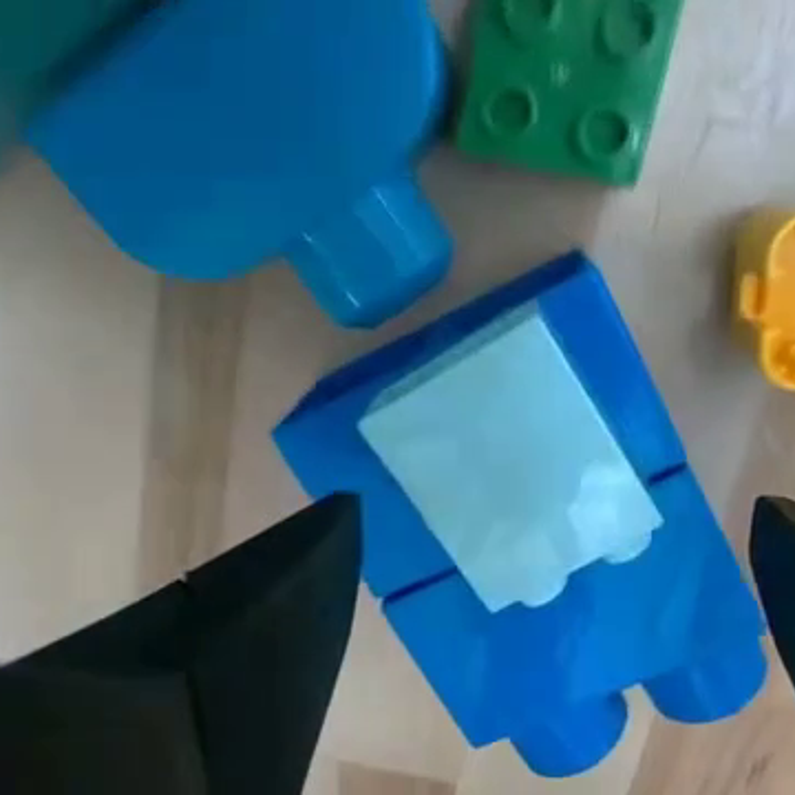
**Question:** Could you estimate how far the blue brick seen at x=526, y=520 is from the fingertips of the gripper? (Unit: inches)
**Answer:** I'd put it at 0.4 inches.

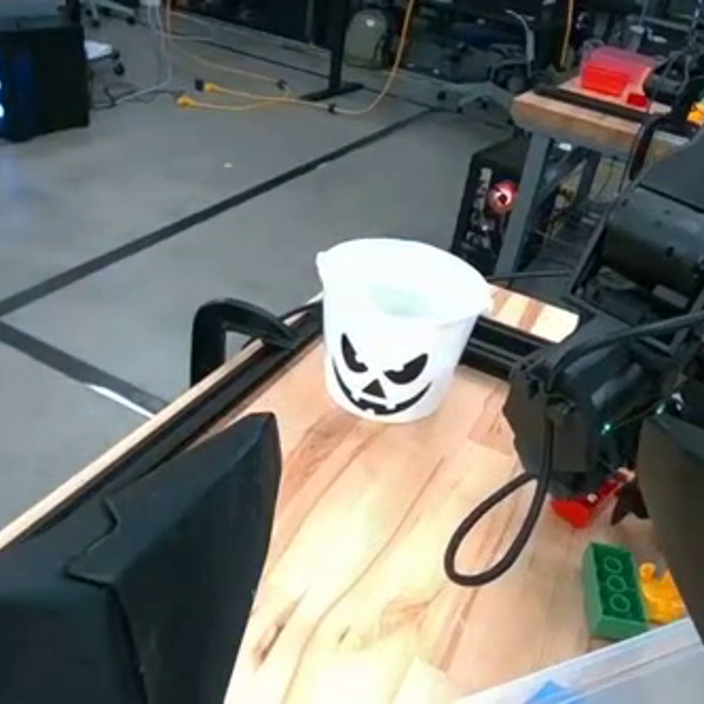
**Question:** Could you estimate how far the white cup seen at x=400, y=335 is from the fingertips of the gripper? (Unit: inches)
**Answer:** I'd put it at 17.2 inches.

